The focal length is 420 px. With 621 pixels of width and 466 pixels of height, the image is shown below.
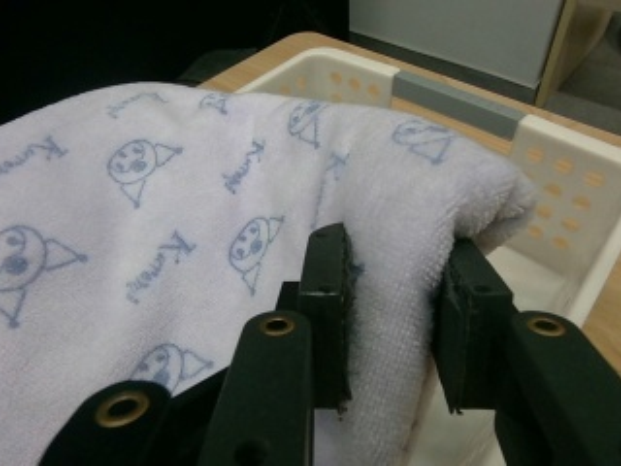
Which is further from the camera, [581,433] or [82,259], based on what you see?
[82,259]

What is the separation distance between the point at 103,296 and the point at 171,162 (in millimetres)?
56

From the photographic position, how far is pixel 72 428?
0.187 ft

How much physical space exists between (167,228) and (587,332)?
0.211 metres

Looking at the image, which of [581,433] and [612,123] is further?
[612,123]

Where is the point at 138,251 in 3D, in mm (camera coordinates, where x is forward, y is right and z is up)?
(140, -54, -6)

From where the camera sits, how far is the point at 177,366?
0.383 ft

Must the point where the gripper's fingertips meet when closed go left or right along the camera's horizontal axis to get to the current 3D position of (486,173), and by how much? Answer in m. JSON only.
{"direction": "right", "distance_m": 0.019}

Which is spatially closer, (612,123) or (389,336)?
(389,336)

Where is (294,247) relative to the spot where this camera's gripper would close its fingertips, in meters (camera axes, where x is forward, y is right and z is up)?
(0.010, -0.024, 0.002)

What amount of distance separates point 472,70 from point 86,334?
4.645 ft

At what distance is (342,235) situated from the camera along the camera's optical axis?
0.096m

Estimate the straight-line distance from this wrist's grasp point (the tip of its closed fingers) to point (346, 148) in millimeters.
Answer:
34

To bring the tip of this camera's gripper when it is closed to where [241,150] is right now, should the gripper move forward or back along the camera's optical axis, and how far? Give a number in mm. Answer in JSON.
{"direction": "forward", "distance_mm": 50}

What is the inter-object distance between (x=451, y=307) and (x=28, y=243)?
12.1cm

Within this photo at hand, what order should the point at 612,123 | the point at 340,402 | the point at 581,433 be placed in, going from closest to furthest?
the point at 581,433
the point at 340,402
the point at 612,123

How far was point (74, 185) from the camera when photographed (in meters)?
0.150

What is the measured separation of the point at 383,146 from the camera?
109mm

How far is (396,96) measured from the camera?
24.9cm

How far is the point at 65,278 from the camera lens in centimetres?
12.9

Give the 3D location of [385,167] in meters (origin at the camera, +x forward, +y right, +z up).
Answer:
(0.101, 0.018, 0.016)

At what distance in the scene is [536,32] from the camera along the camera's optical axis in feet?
3.612

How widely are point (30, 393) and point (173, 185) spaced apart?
75 mm

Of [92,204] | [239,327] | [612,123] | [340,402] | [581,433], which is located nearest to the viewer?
[581,433]

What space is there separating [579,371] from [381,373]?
0.122 feet

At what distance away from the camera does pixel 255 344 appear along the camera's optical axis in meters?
0.067

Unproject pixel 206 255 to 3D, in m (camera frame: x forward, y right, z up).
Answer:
(0.138, -0.033, -0.007)
